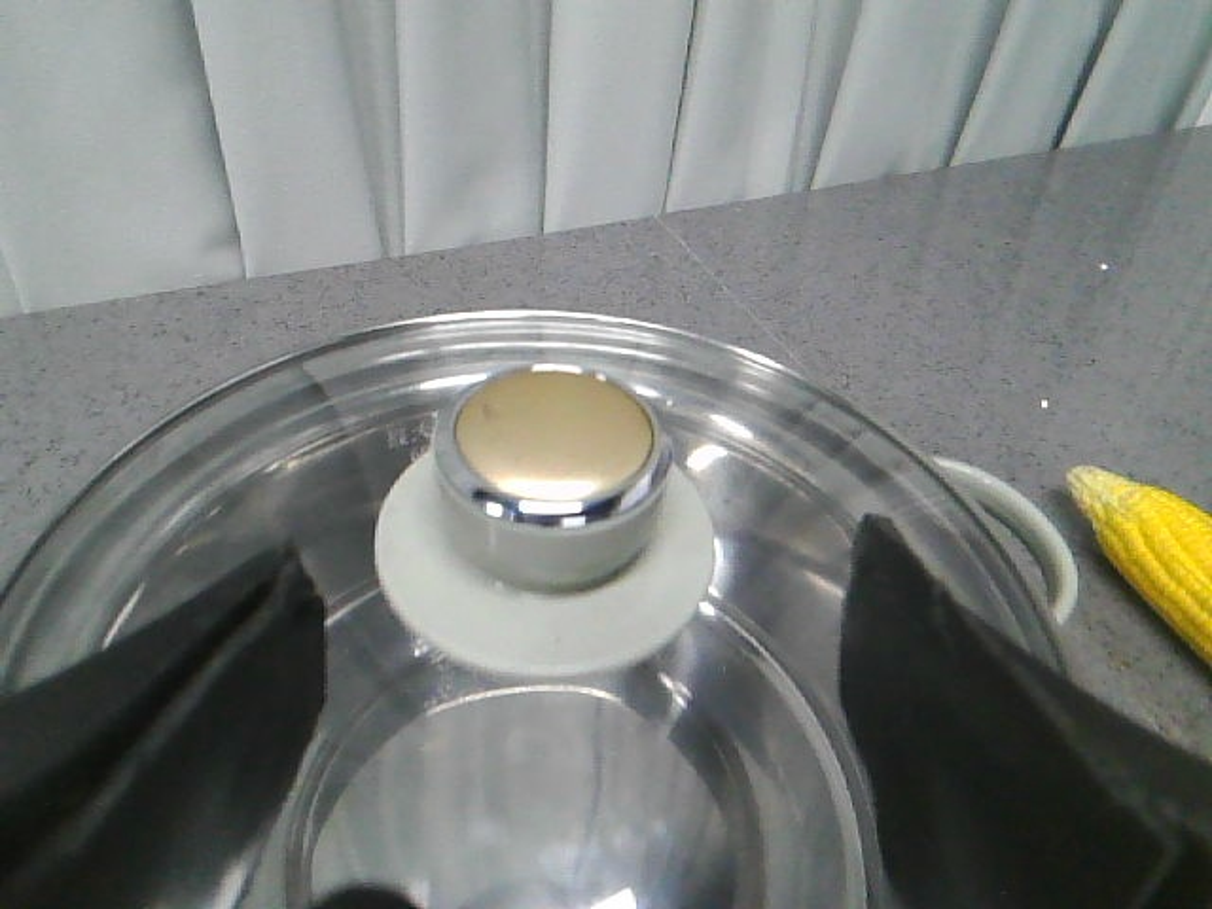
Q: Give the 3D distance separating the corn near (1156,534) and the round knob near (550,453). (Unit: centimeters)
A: Around 33.6 cm, point to point.
